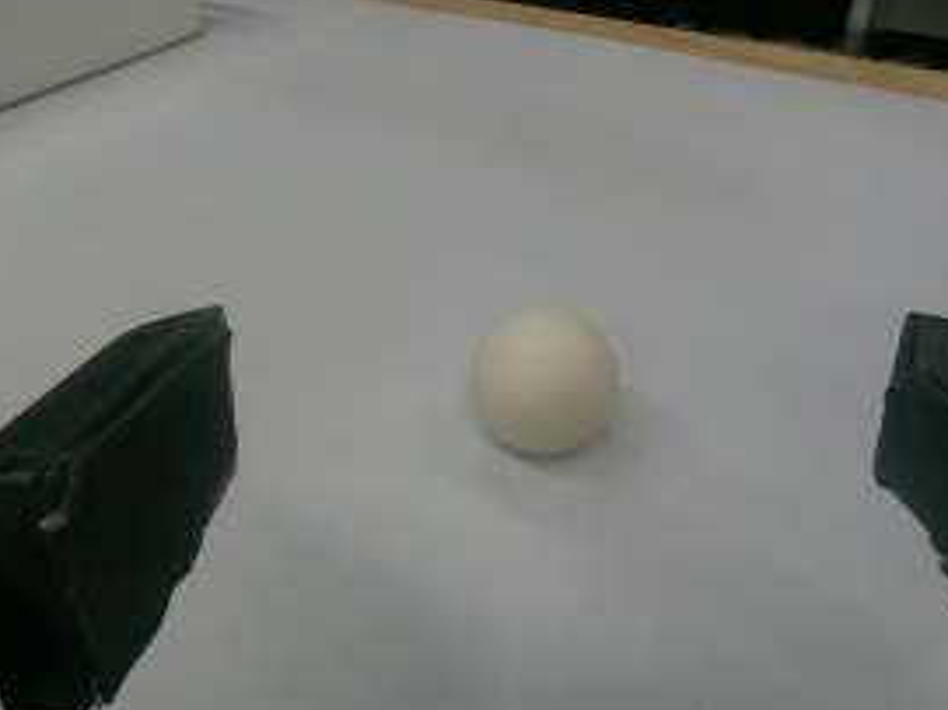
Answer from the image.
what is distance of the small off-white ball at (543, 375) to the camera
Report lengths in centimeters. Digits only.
19.4

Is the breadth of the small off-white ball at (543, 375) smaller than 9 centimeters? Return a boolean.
True

